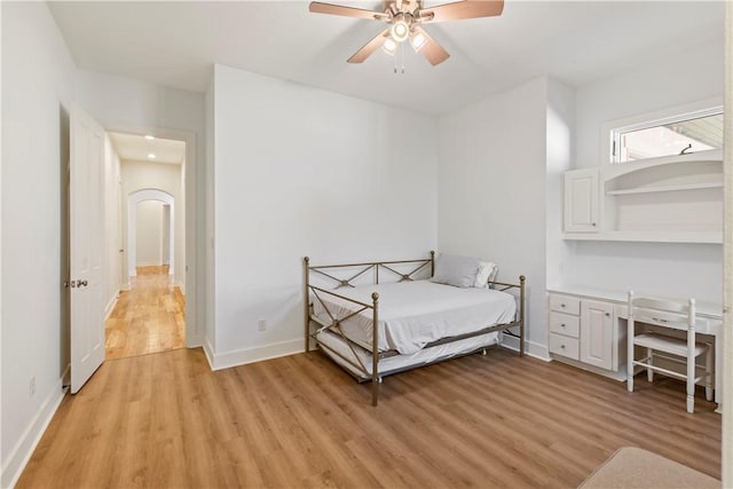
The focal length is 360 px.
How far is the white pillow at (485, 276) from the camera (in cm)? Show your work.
Opposite edges: (489, 261), (482, 287)
True size: about 31.4 cm
Apparent size = sqrt((489 - 482)^2 + (287 - 261)^2) = 27 px
Distance = focal length * true size / apparent size = 360 * 31.4 / 27 = 418.7 cm
